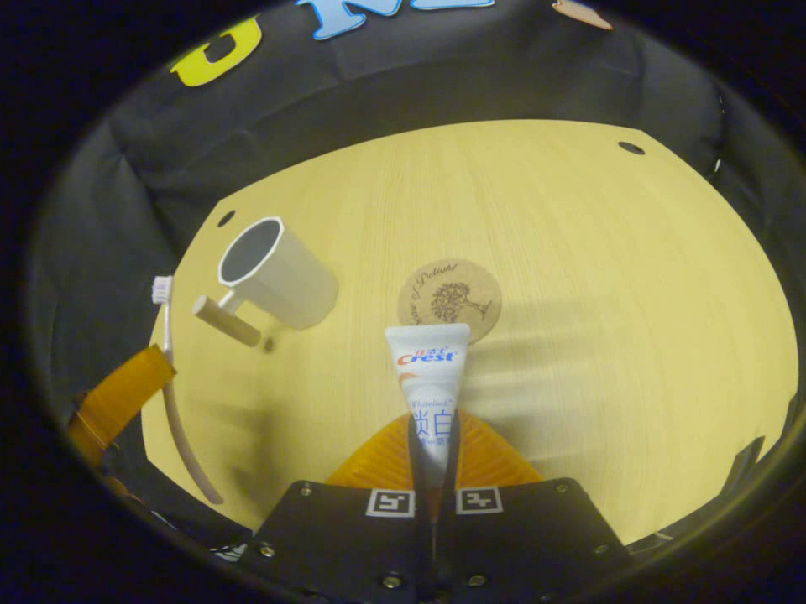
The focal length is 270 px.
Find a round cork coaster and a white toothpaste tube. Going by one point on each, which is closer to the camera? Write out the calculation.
Round cork coaster: pixel (452, 294), depth: about 23.7 cm
White toothpaste tube: pixel (429, 346), depth: about 15.0 cm
Comparison: 15.0 < 23.7
Closer: white toothpaste tube
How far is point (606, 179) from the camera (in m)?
0.277
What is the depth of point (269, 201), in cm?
41.6
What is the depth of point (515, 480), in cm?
7.8
